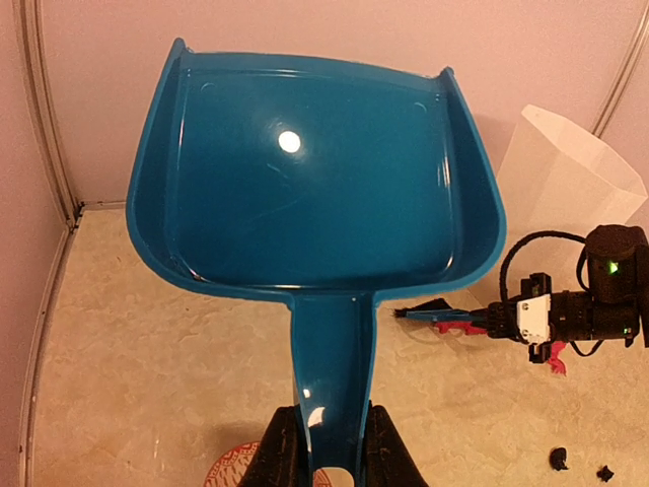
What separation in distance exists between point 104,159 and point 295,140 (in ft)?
1.741

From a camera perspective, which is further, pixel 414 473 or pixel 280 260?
pixel 280 260

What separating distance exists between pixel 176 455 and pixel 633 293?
487 mm

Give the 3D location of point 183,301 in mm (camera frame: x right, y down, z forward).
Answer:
(-191, 77, 451)

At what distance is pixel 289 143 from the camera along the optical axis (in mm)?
125

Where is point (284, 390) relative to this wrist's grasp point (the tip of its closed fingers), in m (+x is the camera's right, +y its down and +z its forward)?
(-0.049, 0.119, 0.298)

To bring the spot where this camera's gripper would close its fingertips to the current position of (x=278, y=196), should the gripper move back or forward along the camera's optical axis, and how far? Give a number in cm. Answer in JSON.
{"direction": "forward", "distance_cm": 2.4}

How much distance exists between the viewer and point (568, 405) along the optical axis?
42.0cm

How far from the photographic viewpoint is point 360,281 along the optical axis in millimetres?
113

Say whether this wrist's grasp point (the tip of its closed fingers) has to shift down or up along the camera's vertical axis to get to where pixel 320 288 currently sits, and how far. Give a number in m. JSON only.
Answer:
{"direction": "up", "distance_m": 0.037}

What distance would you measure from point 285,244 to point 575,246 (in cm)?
43.5

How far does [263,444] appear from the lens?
0.239 ft

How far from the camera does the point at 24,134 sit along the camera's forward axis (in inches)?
14.53

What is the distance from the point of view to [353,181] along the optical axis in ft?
0.407

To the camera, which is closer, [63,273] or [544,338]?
[544,338]

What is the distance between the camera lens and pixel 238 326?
1.456 feet

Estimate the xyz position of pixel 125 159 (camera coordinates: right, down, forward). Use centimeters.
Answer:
(-33.2, -13.9, 52.0)

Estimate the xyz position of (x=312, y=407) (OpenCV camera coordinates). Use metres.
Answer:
(-0.003, 0.038, 0.078)

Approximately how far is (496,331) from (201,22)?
1.728ft

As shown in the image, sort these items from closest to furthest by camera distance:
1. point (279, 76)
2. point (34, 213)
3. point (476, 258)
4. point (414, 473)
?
1. point (414, 473)
2. point (476, 258)
3. point (279, 76)
4. point (34, 213)

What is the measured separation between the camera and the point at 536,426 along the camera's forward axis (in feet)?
1.289

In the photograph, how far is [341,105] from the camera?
13.4 centimetres

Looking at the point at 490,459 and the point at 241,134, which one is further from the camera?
the point at 490,459

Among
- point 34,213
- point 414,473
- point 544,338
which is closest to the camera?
point 414,473

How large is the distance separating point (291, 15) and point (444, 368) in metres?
0.532

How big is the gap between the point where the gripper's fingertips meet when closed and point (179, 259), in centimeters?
6.7

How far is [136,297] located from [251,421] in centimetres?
23.0
